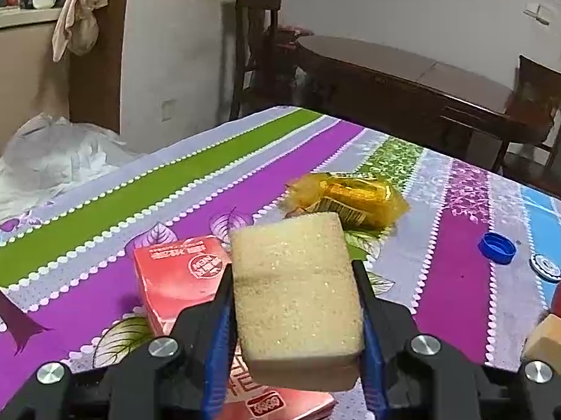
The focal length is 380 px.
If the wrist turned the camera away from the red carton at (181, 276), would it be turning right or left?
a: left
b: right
b: right
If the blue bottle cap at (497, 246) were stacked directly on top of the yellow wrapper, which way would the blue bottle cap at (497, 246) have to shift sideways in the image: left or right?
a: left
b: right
a: left
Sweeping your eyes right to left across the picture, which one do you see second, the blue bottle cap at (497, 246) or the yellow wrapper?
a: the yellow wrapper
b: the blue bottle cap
a: the yellow wrapper
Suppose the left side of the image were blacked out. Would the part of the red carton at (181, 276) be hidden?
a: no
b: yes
b: yes
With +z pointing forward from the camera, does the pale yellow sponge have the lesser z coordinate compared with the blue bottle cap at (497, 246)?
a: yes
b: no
a: yes
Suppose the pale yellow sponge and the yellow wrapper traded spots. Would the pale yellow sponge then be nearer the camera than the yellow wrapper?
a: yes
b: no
b: no
